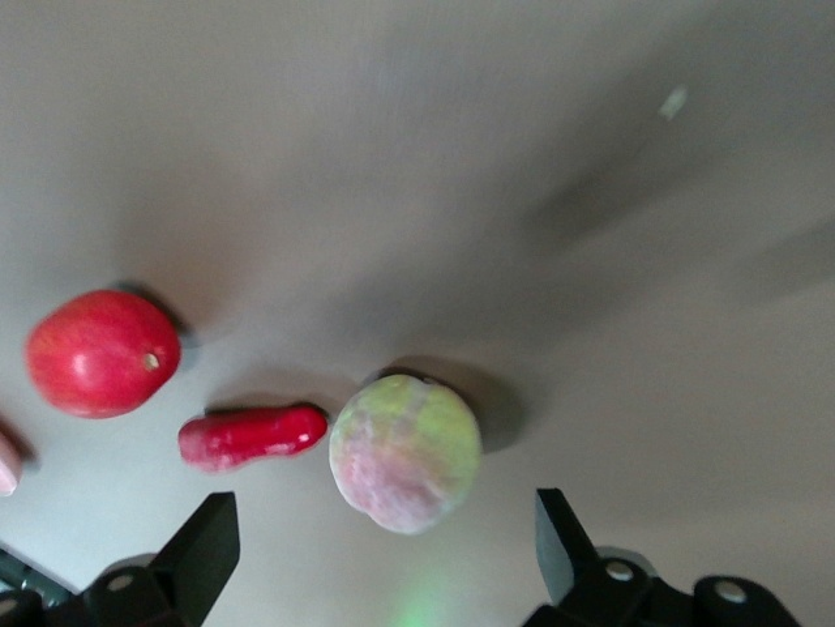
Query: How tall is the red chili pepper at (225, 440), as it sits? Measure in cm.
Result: 3.8 cm
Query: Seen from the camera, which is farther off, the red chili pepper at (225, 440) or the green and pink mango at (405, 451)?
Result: The red chili pepper
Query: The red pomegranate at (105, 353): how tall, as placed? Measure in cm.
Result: 7.0 cm
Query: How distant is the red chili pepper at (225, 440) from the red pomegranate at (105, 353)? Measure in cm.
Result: 9.2 cm
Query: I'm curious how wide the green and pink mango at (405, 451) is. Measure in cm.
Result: 7.5 cm
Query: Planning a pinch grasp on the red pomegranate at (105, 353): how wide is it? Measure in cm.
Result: 7.5 cm
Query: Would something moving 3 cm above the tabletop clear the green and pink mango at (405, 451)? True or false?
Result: False
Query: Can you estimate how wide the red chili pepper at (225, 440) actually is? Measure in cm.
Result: 3.3 cm
